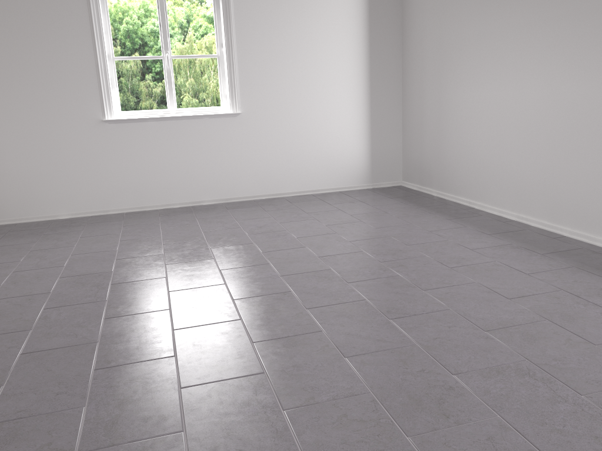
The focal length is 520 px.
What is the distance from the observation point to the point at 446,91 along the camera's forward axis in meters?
4.61

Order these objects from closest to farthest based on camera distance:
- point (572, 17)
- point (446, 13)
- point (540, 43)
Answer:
point (572, 17)
point (540, 43)
point (446, 13)

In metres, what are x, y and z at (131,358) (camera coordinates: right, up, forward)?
(-0.66, -0.52, 2.03)

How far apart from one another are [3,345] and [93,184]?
2.78m

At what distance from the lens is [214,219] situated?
4.42 meters

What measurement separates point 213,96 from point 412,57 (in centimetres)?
199

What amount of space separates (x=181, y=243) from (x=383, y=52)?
2.96m

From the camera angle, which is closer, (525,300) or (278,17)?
(525,300)

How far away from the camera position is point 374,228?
3.84 meters

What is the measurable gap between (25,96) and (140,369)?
347 cm

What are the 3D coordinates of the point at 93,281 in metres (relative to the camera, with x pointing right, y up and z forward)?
(-1.18, -0.32, 2.97)

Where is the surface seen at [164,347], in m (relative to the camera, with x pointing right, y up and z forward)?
(-0.55, -0.50, 2.11)

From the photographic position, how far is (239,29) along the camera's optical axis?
4.82 m

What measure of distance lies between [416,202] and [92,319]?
3.11 m

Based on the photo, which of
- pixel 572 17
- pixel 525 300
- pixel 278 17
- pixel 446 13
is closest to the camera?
pixel 525 300

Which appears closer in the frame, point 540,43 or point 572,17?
point 572,17

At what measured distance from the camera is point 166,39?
15.8 feet

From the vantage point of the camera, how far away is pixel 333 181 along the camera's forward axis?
5405 millimetres

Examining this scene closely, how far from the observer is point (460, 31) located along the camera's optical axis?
14.2ft

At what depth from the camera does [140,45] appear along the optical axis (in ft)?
15.8

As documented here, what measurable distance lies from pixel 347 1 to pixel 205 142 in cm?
194

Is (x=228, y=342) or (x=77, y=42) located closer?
(x=228, y=342)

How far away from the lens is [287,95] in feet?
16.7
